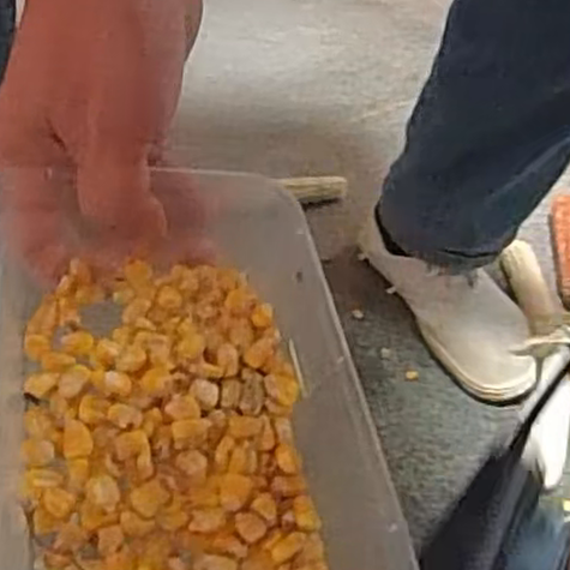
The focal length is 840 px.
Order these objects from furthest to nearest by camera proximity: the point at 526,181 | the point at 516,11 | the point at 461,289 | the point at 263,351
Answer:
the point at 461,289 > the point at 526,181 > the point at 516,11 > the point at 263,351

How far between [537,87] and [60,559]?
460 mm

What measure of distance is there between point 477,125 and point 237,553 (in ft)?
1.475

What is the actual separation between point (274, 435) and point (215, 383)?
25 mm

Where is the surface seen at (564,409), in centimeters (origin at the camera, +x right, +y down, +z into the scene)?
(23.4, 10.4, 70.3)

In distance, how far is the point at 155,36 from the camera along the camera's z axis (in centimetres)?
25.9

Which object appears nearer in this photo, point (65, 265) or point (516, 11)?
point (65, 265)

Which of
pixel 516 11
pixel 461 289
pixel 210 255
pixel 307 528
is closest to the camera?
pixel 307 528

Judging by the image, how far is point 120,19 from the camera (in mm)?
252

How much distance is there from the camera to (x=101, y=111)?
0.254 meters

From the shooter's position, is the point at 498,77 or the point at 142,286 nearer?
the point at 142,286

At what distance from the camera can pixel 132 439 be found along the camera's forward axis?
0.252 meters

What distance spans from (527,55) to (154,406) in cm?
40.3

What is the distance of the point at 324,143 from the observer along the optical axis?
3.360 ft

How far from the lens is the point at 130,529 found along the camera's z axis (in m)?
0.241

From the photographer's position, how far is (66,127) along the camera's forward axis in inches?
10.20

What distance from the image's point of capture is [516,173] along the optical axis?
62.7cm

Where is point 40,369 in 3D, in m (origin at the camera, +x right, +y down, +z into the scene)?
(-0.078, 0.026, 0.270)

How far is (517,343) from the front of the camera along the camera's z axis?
71.9 cm

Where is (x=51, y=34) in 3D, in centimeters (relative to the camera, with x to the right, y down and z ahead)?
(-7.2, -7.7, 25.4)

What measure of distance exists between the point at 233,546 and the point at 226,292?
0.093 meters

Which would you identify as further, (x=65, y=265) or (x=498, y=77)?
(x=498, y=77)

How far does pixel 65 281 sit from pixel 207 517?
97 mm
